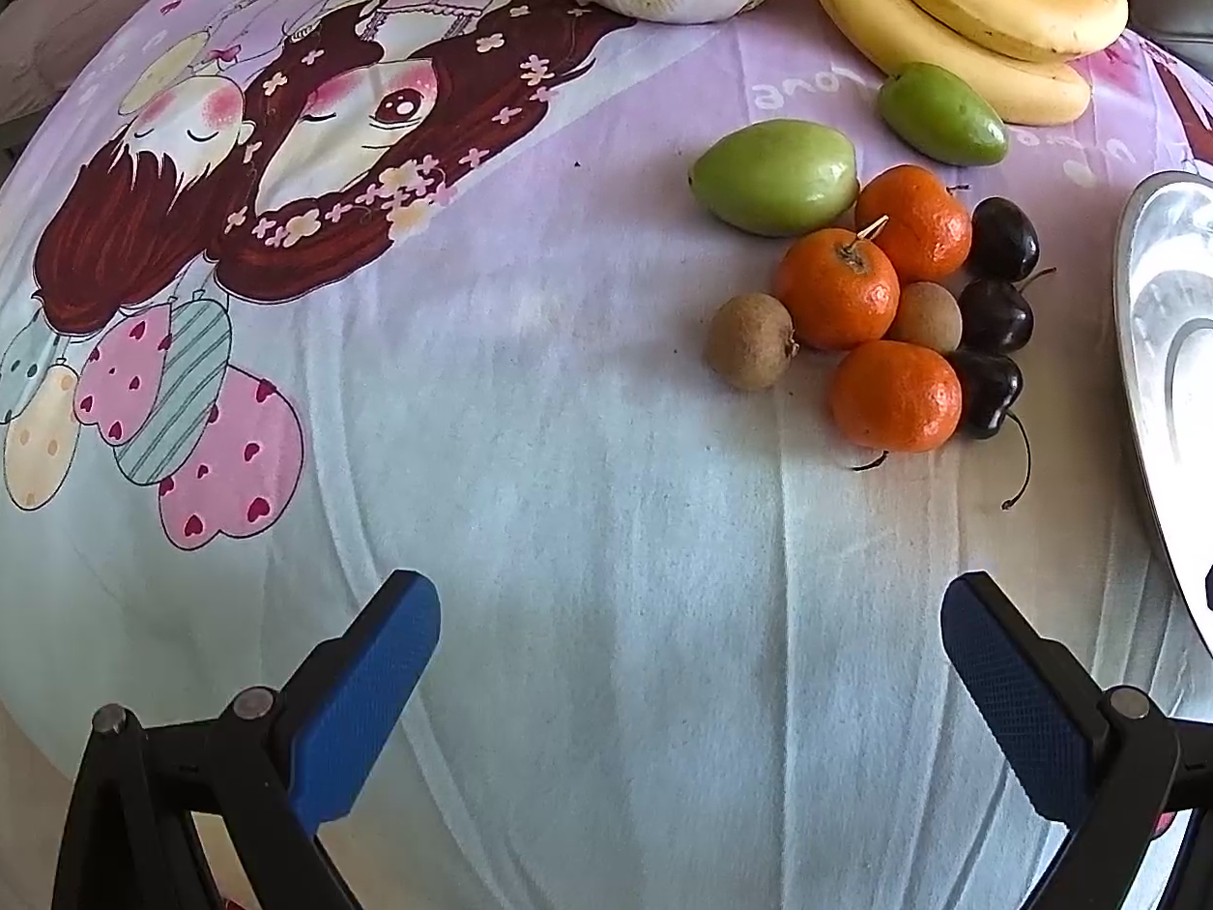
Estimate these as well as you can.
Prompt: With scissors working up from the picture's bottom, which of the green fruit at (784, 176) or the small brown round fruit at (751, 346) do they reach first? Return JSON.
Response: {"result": "the small brown round fruit"}

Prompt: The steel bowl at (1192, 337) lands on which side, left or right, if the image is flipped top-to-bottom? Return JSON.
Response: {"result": "right"}

